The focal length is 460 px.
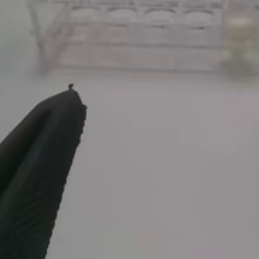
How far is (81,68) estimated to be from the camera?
1.434ft

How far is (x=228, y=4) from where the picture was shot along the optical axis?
1.219 feet

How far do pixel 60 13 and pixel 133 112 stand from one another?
0.109 meters

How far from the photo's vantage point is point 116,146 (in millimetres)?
349

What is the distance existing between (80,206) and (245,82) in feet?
0.601

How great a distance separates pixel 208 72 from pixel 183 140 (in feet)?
0.307

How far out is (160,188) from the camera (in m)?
0.312

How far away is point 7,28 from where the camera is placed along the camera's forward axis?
1.674 feet

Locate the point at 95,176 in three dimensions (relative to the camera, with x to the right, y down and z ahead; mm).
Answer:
(-22, 32, 328)

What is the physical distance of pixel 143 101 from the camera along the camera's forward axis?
38.9cm

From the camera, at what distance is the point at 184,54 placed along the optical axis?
419 millimetres

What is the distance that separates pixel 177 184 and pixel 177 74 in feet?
0.439

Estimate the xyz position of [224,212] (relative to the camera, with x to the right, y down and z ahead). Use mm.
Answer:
(61, 54, 290)

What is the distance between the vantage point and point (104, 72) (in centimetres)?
42.7

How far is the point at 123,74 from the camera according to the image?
422mm

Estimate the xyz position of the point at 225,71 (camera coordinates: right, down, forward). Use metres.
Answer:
(0.088, -0.052, 0.409)
